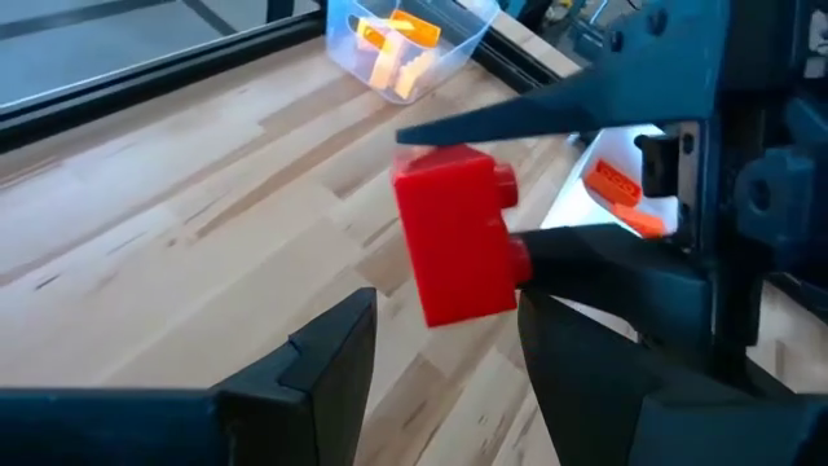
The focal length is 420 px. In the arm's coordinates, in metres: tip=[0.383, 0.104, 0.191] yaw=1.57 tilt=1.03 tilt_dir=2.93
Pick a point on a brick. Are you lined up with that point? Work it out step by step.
Brick: at (456, 233)
Where the gripper would land, going straight down: (455, 310)
Error right in the image: about -0.007 m
Error up in the image: about 0.010 m
Image right, in the arm's axes = (cos(yaw), sin(yaw)) = (cos(1.57), sin(1.57)) = (0.001, 1.000)
Image up, in the arm's axes = (-sin(yaw), cos(yaw)) = (-1.000, 0.001)
Move = error right * image right + error up * image up = -0.007 * (0.001, 1.000) + 0.010 * (-1.000, 0.001) = (-0.010, -0.007) m
Goal = tip + move = (0.383, 0.104) + (-0.010, -0.007) = (0.373, 0.097) m
Distance to move = sqrt((-0.010)^2 + (-0.007)^2) = 0.012 m
Lined up (within 0.02 m)? 0.012 < 0.02, so yes
